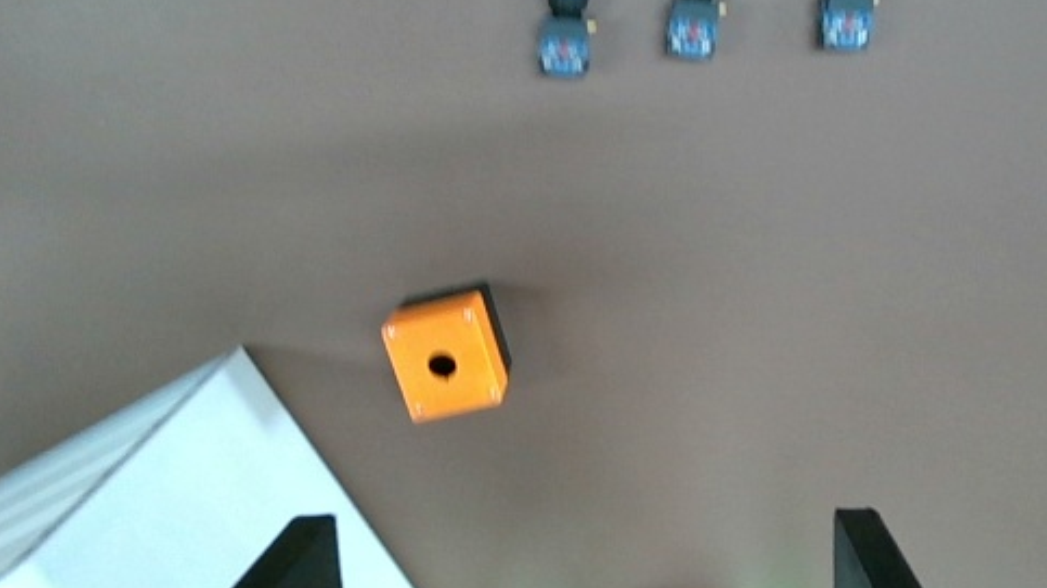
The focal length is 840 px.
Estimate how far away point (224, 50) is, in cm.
62.1
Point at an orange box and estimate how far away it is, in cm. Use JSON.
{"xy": [447, 348], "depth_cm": 61.9}
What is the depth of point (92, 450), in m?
0.61
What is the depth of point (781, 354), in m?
0.69
